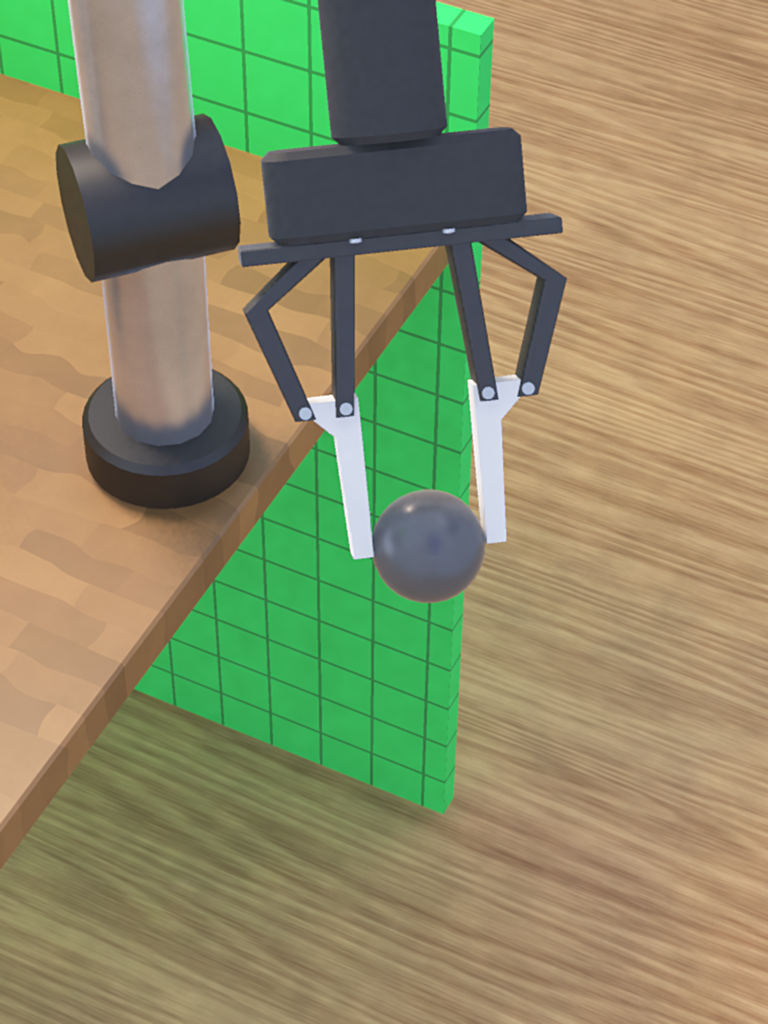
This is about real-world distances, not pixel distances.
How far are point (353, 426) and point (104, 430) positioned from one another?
0.490m

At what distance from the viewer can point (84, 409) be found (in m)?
1.333

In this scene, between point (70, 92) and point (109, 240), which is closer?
point (109, 240)

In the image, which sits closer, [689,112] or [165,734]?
[165,734]

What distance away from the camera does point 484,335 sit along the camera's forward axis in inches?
33.25

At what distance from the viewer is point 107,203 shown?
1174 mm

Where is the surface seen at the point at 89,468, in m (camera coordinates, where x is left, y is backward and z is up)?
(0.170, -1.334, 0.025)

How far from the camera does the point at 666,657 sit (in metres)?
2.092

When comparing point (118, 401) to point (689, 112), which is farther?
point (689, 112)

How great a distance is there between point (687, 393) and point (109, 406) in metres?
1.107

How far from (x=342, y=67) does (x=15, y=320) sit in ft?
2.148

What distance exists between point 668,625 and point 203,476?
898 mm

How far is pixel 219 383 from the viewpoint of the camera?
1.344 m

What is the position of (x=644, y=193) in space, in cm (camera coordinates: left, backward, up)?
(-28.8, -255.6, 35.3)

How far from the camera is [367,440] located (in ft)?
5.551

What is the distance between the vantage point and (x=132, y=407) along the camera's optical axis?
129.3 centimetres

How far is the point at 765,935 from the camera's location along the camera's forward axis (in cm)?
188.7
